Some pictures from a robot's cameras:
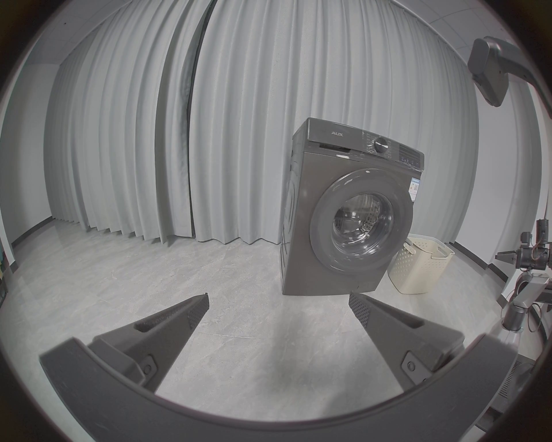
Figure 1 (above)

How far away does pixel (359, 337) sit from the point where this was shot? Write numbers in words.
Twenty-one inches.
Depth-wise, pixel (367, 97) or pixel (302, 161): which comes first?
Pixel (302, 161).
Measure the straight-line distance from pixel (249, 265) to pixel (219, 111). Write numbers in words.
Forty-two inches.
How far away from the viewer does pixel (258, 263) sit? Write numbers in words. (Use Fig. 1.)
Forty inches.
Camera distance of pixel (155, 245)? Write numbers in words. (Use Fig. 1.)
Forty-one inches.
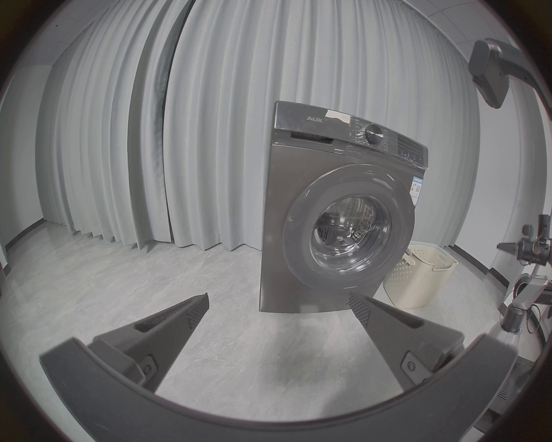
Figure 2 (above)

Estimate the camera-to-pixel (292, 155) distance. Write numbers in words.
Fifteen inches.
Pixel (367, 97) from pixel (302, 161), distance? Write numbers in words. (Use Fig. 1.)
Thirty-eight inches.
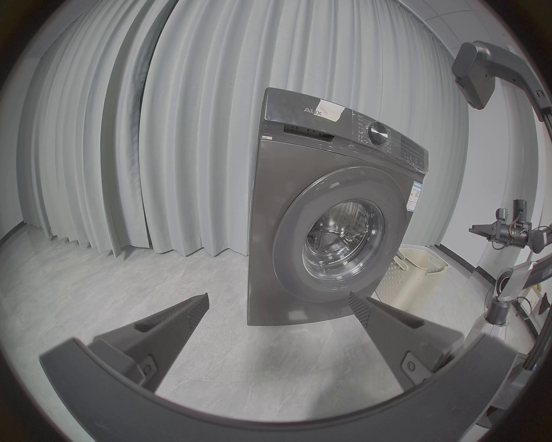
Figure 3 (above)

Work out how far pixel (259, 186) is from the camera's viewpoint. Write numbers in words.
Fourteen inches.
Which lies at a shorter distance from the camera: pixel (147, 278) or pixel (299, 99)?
Pixel (299, 99).
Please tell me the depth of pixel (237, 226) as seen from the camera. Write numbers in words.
Thirty-nine inches.
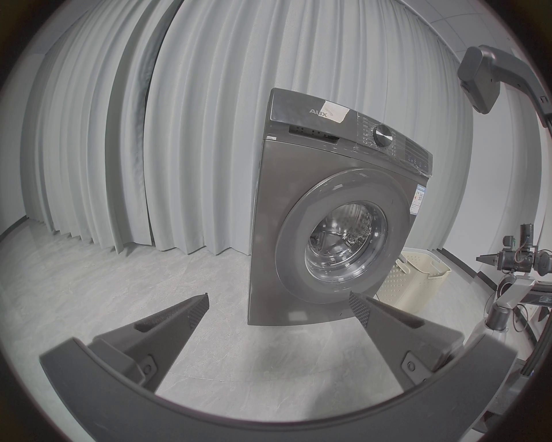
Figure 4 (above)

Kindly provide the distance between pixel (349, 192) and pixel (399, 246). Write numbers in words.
Fifteen inches.
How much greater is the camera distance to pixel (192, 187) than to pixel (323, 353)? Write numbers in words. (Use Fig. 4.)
Fourteen inches.
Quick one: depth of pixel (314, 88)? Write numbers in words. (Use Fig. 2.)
Thirty inches.
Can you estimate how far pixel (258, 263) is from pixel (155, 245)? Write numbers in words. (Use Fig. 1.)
Thirty-five inches.
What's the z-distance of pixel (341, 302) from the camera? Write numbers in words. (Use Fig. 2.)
Twenty-five inches.
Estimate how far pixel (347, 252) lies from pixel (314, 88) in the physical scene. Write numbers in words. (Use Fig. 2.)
Forty inches.
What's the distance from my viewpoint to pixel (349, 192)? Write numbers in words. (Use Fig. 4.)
Fourteen inches.
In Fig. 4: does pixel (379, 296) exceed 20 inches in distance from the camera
Yes.
